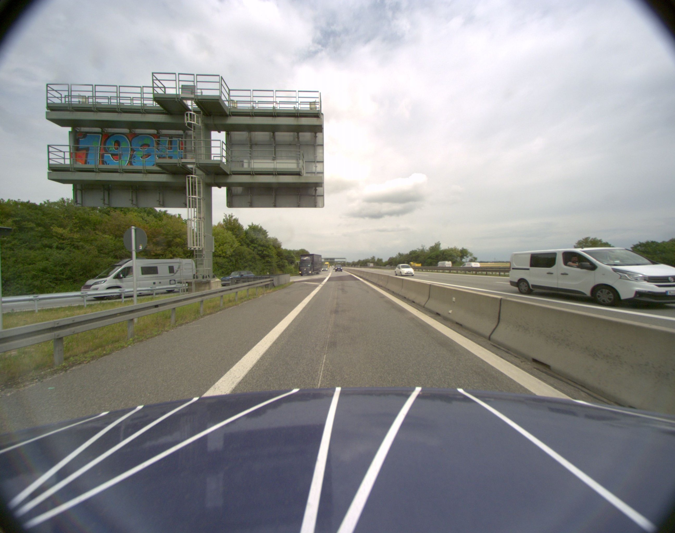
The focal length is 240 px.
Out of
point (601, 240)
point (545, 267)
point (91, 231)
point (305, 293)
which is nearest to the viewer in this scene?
point (545, 267)

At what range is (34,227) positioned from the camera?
18833 millimetres

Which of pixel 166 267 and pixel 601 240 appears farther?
pixel 601 240

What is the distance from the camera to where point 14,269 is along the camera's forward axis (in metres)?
16.1

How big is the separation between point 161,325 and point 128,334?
0.72m

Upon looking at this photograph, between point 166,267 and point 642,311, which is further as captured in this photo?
point 166,267

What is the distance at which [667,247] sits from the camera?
63.6 meters

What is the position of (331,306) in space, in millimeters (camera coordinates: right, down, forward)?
(-313, 1502, 9578)

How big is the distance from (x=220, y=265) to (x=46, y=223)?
48.9ft

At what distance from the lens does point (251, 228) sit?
1621 inches

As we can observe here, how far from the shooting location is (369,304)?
9.93 m

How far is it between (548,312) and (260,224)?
40469 mm

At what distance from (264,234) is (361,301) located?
114 feet

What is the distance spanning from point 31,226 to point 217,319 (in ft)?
79.7

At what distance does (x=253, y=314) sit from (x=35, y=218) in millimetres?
25078

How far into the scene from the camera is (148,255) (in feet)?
84.2

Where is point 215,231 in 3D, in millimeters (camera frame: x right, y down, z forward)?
(-17323, -5277, 33245)

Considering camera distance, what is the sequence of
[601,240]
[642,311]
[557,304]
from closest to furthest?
1. [642,311]
2. [557,304]
3. [601,240]

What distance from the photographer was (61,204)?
3242 cm

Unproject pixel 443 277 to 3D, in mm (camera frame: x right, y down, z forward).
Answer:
(10929, 916, 24771)

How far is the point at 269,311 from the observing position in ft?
29.3

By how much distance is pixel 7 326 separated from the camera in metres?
7.93

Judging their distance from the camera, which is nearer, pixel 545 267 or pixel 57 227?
pixel 545 267
